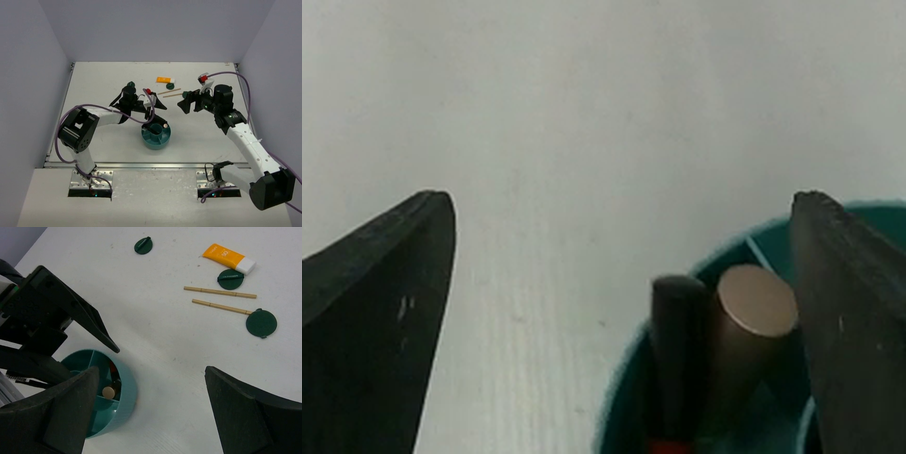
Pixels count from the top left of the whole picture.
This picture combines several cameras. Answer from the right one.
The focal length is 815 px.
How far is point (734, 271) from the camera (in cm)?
19.7
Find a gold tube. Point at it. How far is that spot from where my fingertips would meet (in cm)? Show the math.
Where the fingertips would meet: pixel (617, 213), depth ≈ 14.9 cm
Gold tube: pixel (749, 325), depth ≈ 18.7 cm
Forward = object depth − fingertip depth = 18.7 − 14.9 = 3.8 cm
Right of the fingertips ≈ 2.9 cm
Down from the fingertips ≈ 3.0 cm
Distance = √(forward² + right² + down²) = √(3.8² + 2.9² + 3.0²) = 5.6 cm
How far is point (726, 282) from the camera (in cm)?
19.5
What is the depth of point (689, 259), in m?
0.311
